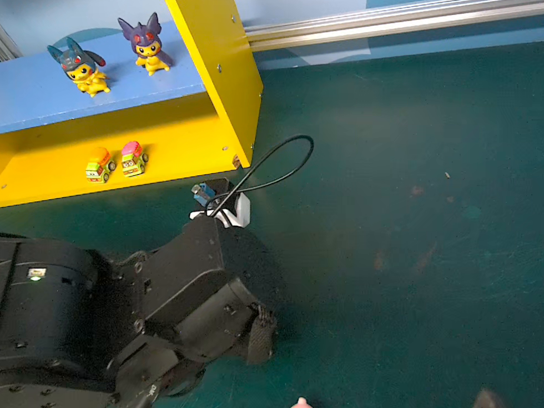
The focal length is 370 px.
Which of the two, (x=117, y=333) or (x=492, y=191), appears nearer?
(x=117, y=333)

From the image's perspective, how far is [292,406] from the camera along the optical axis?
13.16 inches

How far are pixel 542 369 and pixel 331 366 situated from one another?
0.611 feet

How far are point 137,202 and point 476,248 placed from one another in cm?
47.9

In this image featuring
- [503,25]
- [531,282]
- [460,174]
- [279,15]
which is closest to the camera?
[531,282]

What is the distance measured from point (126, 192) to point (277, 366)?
0.380m

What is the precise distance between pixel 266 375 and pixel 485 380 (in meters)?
0.204

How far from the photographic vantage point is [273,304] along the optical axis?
0.223m

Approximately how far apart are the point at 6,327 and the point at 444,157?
0.471 m

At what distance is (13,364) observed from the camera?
0.627 feet

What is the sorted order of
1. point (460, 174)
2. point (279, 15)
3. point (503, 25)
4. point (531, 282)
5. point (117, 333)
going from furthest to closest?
1. point (279, 15)
2. point (503, 25)
3. point (460, 174)
4. point (531, 282)
5. point (117, 333)

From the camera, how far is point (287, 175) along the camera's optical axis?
0.540 m

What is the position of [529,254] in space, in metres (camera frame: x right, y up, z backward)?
(0.270, -0.049, -0.368)

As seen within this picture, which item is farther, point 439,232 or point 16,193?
point 16,193

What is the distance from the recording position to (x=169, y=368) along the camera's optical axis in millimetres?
226

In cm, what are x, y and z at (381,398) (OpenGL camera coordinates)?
(10.2, -16.5, -33.3)

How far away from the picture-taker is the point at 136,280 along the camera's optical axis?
0.762 feet

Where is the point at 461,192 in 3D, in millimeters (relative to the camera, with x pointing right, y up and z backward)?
(233, 14, -438)

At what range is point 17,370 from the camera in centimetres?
19.5

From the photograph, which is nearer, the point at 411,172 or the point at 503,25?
the point at 411,172

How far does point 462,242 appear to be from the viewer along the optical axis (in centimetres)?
39.8

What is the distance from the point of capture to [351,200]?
0.479 m

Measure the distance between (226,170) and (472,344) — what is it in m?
0.395
